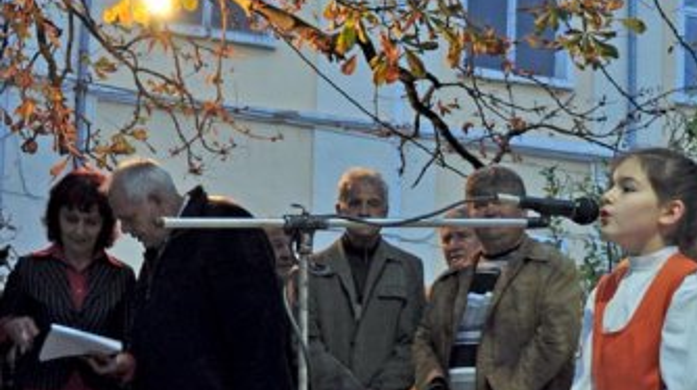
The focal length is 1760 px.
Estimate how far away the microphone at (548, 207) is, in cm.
395.1
